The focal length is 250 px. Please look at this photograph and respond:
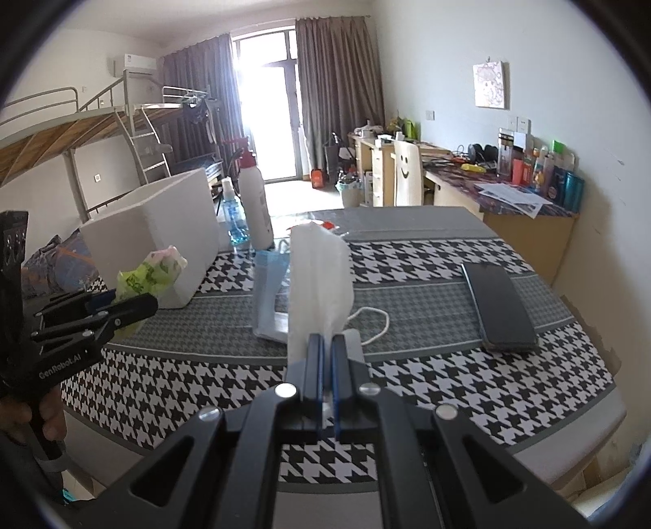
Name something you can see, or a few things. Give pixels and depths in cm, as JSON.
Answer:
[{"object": "table", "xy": [468, 391], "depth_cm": 18.8}, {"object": "white face mask", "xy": [317, 280], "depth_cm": 14.4}, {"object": "dark phone", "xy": [500, 312], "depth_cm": 24.5}]

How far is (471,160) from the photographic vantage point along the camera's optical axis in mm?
1039

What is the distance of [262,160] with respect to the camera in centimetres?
361.8

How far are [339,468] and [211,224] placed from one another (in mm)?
407

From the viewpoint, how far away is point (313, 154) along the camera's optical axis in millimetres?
3402

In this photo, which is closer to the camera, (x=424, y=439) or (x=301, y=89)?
(x=424, y=439)

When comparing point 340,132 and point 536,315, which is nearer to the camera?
point 536,315

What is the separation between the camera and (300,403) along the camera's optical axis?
0.247 feet

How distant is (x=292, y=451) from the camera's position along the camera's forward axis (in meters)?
0.164

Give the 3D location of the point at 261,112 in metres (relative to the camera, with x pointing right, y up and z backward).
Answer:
(-1.005, 2.545, -3.154)

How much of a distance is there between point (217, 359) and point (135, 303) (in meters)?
0.127

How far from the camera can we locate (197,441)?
50 millimetres

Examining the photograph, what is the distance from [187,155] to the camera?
3.240m

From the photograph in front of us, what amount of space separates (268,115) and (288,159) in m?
0.825

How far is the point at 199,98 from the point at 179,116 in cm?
66.5

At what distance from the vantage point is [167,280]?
17.7 centimetres

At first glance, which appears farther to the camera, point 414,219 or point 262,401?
point 414,219

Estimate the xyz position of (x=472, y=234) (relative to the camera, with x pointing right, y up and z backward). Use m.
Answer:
(0.292, 0.084, -0.429)
